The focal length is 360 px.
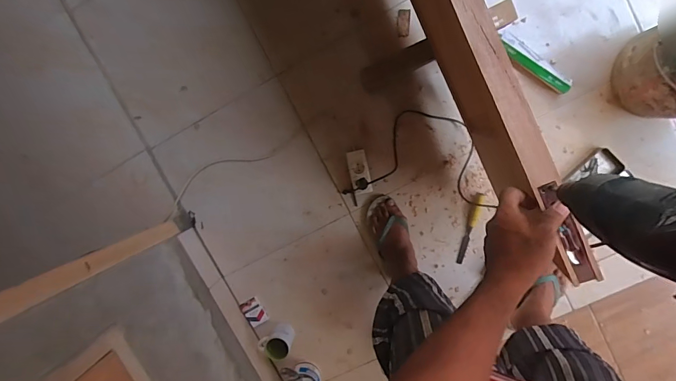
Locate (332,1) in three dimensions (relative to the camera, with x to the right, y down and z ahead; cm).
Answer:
(-1.7, -56.5, 108.4)

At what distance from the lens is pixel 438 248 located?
118.3 centimetres

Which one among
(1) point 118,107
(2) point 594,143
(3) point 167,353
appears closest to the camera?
(3) point 167,353

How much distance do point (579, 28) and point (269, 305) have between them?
1293 mm

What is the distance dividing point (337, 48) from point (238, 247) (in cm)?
71.4

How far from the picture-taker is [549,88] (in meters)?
1.08

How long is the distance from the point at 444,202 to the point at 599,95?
54.6 cm

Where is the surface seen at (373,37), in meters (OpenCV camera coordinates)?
(0.109, -0.467, 1.107)

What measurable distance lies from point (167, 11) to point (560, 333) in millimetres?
1444

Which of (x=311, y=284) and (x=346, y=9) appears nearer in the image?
(x=346, y=9)

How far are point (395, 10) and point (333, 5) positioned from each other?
0.19 meters

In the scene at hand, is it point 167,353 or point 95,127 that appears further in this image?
point 95,127

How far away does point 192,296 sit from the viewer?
107.1 centimetres

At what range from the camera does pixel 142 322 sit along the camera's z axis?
2.869 feet

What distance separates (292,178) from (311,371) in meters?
0.67

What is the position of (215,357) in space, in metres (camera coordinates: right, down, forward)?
(-0.347, 0.474, 1.028)

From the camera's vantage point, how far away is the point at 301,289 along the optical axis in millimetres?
1240

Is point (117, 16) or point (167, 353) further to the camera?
point (117, 16)

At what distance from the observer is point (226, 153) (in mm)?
1176

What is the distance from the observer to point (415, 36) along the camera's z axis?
1.08m

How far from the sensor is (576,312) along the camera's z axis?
4.037 ft

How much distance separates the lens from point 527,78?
3.538 feet

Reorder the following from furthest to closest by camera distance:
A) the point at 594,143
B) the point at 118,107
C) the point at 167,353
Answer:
the point at 118,107
the point at 594,143
the point at 167,353
